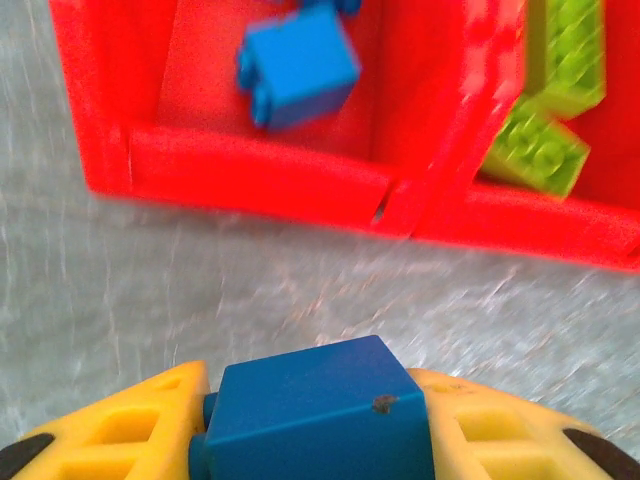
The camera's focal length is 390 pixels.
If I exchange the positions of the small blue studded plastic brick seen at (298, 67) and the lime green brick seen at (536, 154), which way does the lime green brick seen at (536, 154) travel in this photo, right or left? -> left
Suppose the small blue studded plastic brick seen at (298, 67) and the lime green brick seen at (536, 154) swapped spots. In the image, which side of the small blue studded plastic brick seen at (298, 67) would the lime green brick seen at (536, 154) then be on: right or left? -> left
